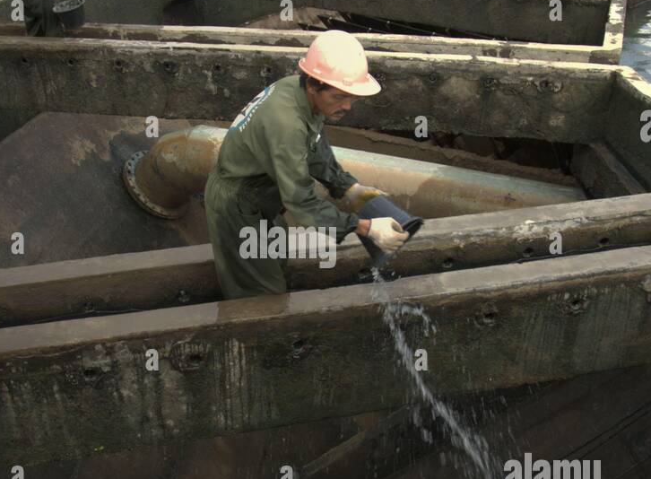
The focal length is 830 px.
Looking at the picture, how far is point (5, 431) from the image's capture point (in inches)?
142

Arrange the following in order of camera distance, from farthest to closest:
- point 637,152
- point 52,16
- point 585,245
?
point 52,16
point 637,152
point 585,245

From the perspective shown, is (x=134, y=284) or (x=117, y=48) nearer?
(x=134, y=284)

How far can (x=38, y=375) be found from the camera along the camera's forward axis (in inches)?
138

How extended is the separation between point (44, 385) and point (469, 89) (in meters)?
4.06

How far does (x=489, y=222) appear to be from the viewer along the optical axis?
4285 mm

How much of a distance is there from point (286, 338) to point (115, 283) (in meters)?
0.88

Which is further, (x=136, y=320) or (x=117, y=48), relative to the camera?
(x=117, y=48)

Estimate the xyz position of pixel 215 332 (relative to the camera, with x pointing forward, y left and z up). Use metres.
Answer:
(3.68, 0.49, -0.42)

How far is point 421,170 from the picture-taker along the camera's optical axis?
259 inches

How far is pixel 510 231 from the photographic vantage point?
425cm

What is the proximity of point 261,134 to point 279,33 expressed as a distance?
3441 millimetres

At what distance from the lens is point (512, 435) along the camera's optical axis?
6290 mm

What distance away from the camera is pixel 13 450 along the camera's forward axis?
12.0 feet

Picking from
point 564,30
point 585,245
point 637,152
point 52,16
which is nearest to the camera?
point 585,245

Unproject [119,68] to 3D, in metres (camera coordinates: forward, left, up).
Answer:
(6.69, 1.66, 1.37)

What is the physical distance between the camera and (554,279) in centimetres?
398

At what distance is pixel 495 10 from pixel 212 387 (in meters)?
6.31

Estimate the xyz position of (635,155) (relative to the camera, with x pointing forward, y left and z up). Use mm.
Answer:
(6016, -2183, 586)

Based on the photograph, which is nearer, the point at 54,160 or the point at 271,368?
the point at 271,368

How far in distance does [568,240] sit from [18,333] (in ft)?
9.00

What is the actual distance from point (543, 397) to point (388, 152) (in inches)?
147

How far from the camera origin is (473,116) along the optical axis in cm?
649
